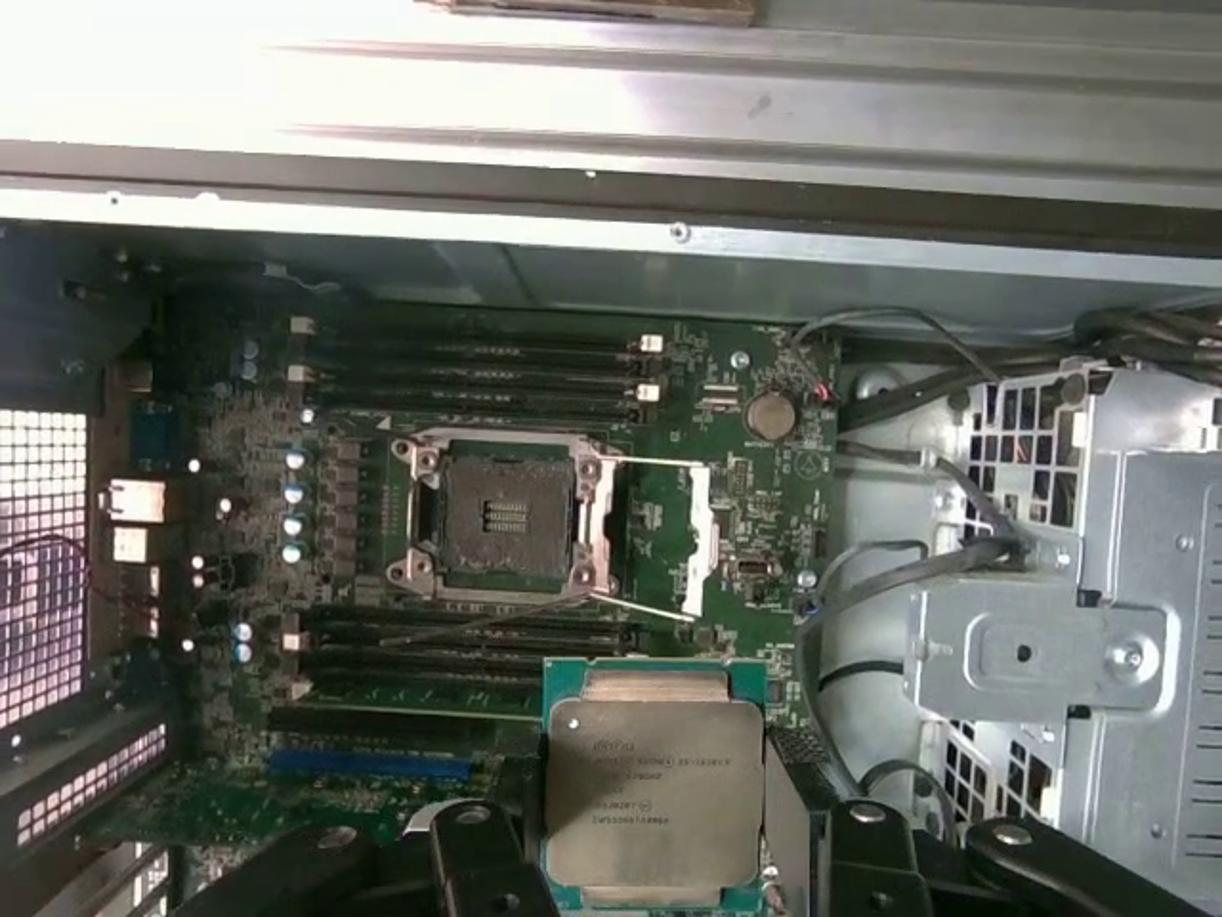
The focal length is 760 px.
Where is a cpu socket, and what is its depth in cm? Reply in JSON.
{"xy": [506, 507], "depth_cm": 33.4}
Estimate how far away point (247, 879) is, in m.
0.09
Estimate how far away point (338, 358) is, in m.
0.33
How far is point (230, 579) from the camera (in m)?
0.33
